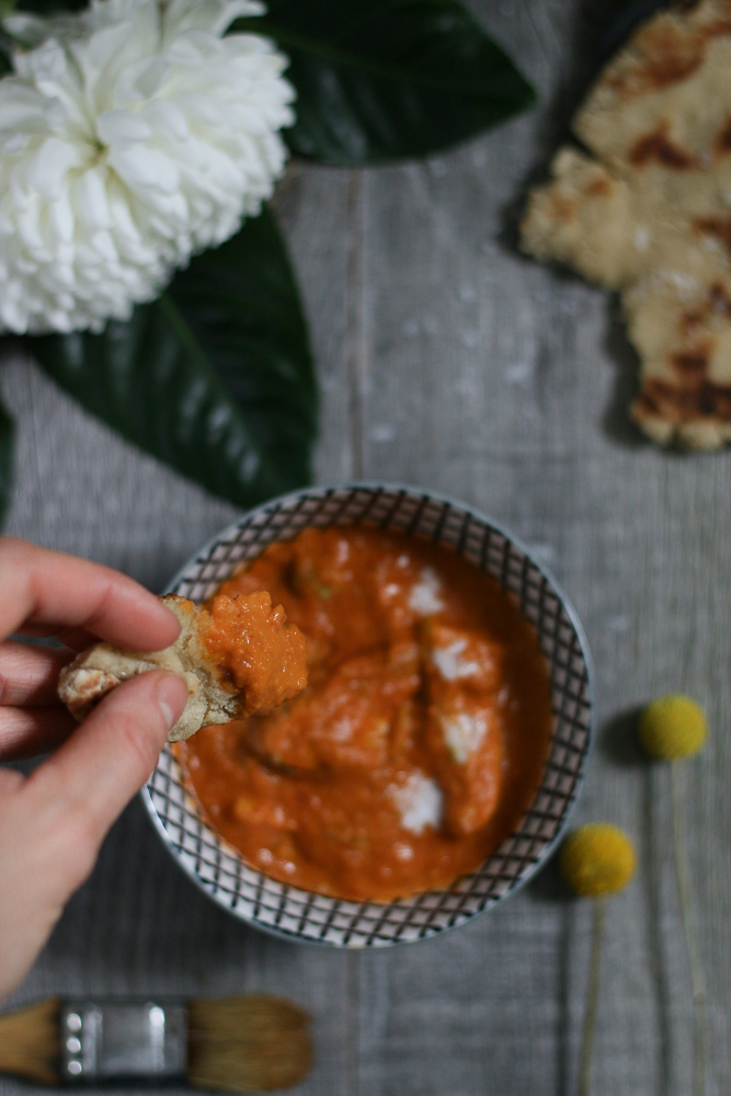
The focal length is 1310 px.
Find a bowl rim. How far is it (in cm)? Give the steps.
Position in the image: (580, 772)
Opposite edges: (356, 949), (429, 489)
Size in pixels = sqrt((429 - 356)**2 + (949 - 489)**2) = 466 px
Physical size ~ 12.5 cm
Depth = focal length * physical size / size in pixels = 1310 * 12.5 / 466 = 35.1 cm
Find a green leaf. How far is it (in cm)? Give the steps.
Position in the image: (207, 370)
Opposite edges: (34, 355), (312, 379)
Size in pixels = sqrt((312 - 34)**2 + (379 - 355)**2) = 279 px
Physical size ~ 8.5 cm
Depth = focal length * physical size / size in pixels = 1310 * 8.5 / 279 = 39.9 cm
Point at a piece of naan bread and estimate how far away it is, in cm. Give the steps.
Position in the image: (198, 664)
Opposite edges: (58, 684), (304, 649)
Size in pixels = sqrt((304 - 58)**2 + (684 - 649)**2) = 248 px
Physical size ~ 6.0 cm
Depth = focal length * physical size / size in pixels = 1310 * 6.0 / 248 = 31.7 cm
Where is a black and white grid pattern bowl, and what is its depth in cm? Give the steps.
Position in the image: (557, 774)
Opposite edges: (323, 942), (458, 504)
Size in pixels = sqrt((458 - 323)**2 + (942 - 504)**2) = 458 px
Physical size ~ 12.5 cm
Depth = focal length * physical size / size in pixels = 1310 * 12.5 / 458 = 35.8 cm
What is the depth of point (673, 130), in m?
0.409
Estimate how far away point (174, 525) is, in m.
0.409
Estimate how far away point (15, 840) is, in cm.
27.6
